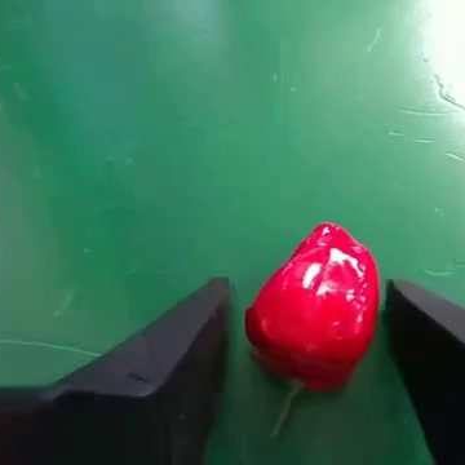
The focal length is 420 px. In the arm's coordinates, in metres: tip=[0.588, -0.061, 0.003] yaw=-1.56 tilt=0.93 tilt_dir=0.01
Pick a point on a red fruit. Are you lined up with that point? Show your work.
Red fruit: pixel (317, 308)
Where the gripper would land if lowered straight down: (321, 305)
Offset right in the picture: about -0.003 m
Offset up in the picture: about -0.011 m
Picture right, in the arm's axes = (cos(yaw), sin(yaw)) = (cos(-1.56), sin(-1.56)) = (0.011, -1.000)
Picture up, in the arm's axes = (-sin(yaw), cos(yaw)) = (1.000, 0.011)
Move = offset right * picture right + offset up * picture up = -0.003 * (0.011, -1.000) + (-0.011) * (1.000, 0.011) = (-0.011, 0.003) m
Goal = tip + move = (0.588, -0.061) + (-0.011, 0.003) = (0.577, -0.058) m
Length of the move = sqrt((-0.011)^2 + 0.003^2) = 0.011 m
Lined up (within 0.02 m)? 0.011 < 0.02, so yes
